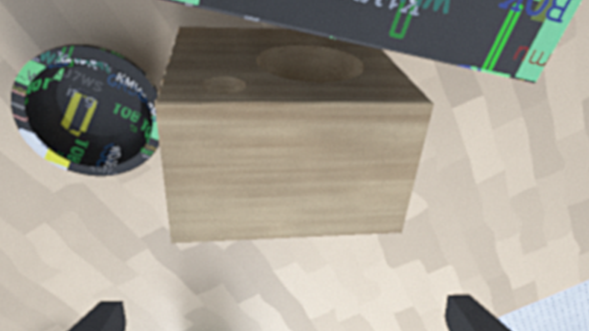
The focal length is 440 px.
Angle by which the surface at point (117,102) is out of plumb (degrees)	90
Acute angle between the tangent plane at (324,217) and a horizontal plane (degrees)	0
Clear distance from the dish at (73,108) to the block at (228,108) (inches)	0.3
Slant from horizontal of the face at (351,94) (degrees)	89
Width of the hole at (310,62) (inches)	1.5
